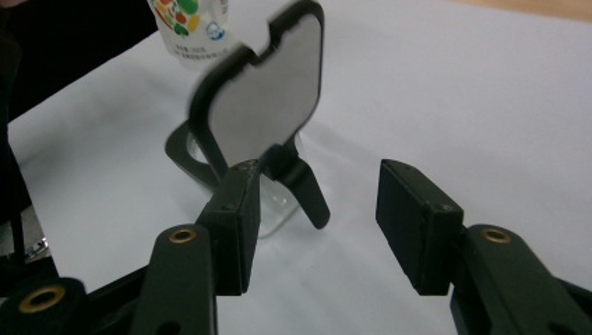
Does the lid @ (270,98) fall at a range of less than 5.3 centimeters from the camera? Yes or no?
no
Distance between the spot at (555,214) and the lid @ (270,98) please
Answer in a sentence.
The actual distance between the spot at (555,214) and the lid @ (270,98) is close to 20.0 centimeters.
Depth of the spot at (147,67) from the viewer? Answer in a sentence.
In this image, the depth of the spot at (147,67) is roughly 45.1 centimeters.
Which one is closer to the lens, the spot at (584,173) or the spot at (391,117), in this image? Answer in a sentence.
In the depth comparison of the spot at (584,173) and the spot at (391,117), the closer one is the spot at (584,173).
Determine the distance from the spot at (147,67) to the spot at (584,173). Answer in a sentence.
The distance separating the spot at (147,67) and the spot at (584,173) is roughly 50.9 centimeters.
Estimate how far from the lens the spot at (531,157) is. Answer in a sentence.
Measured from the camera, the spot at (531,157) is 22.2 centimeters away.
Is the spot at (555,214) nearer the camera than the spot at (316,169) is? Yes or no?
yes
